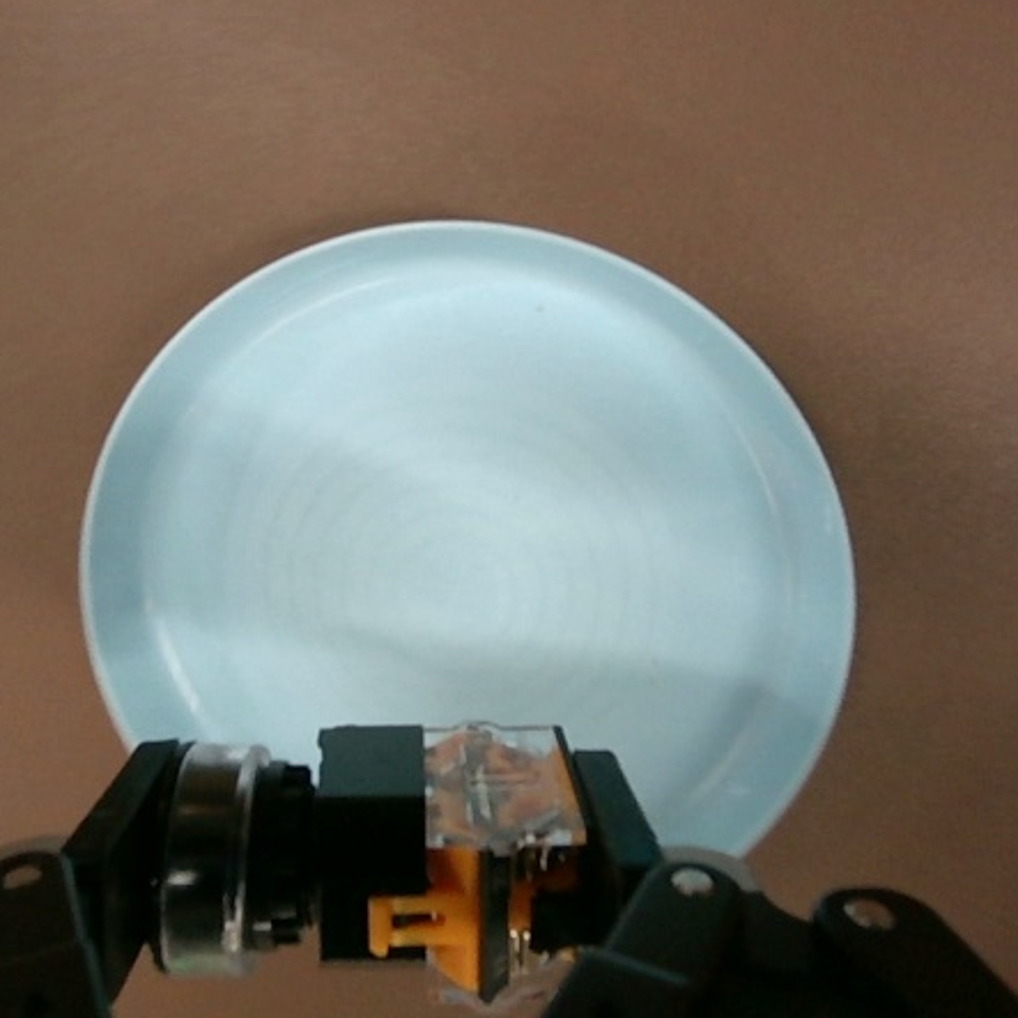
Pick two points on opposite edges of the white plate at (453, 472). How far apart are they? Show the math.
Actual size ≈ 17.6 cm
Opposite edges: (106, 445), (852, 582)
Size in the image = sqrt((852 - 106)^2 + (582 - 445)^2) = 758 px
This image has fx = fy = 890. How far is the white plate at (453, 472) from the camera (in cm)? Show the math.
Depth = focal length * actual size / size in the image = 890 * 17.6 / 758 = 20.7 cm
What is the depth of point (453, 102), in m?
0.202
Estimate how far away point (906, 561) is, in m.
0.215
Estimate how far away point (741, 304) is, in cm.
20.5
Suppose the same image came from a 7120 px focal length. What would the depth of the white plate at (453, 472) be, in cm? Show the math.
Depth = focal length * actual size / size in the image = 7120 * 17.6 / 758 = 165.3 cm
